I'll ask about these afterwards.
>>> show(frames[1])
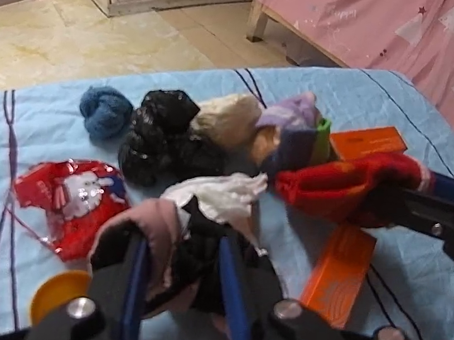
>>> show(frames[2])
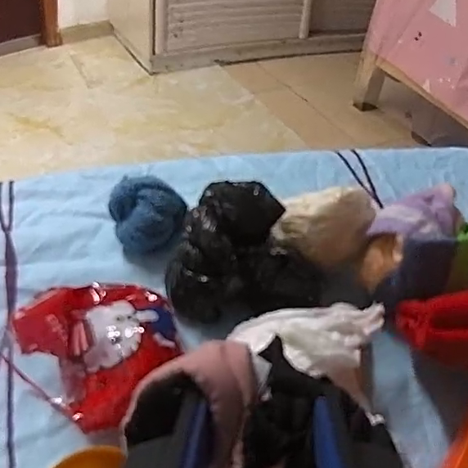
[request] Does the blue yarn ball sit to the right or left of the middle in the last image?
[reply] Left
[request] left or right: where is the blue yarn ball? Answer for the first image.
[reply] Left
